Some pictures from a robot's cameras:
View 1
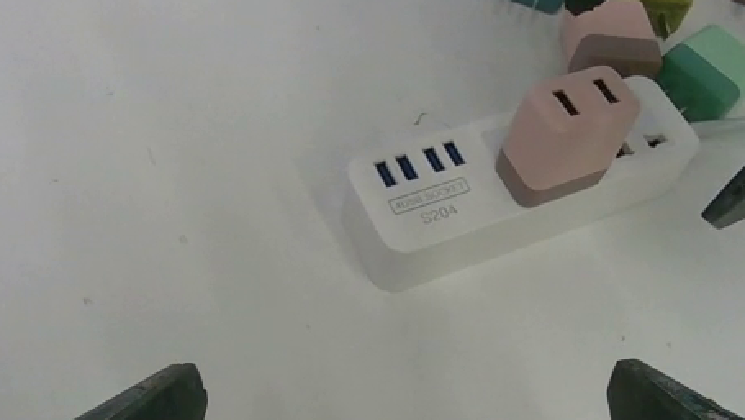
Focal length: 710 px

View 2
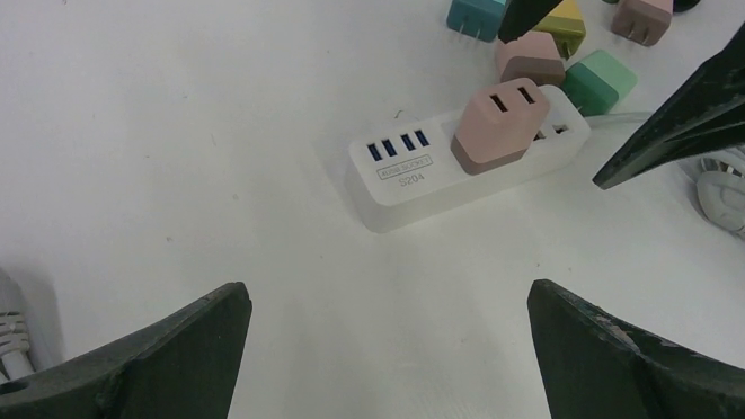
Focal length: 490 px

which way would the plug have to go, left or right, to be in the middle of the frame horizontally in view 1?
Left.
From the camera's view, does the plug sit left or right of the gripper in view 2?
Right.
